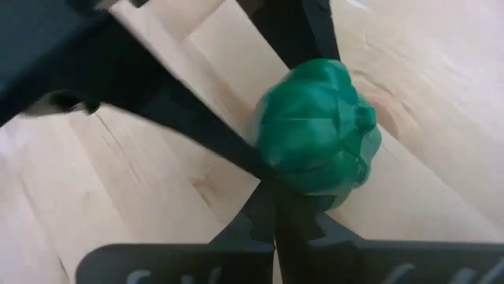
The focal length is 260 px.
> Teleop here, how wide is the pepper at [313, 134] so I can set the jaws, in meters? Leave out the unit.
0.037
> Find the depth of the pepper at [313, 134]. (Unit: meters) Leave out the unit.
0.075
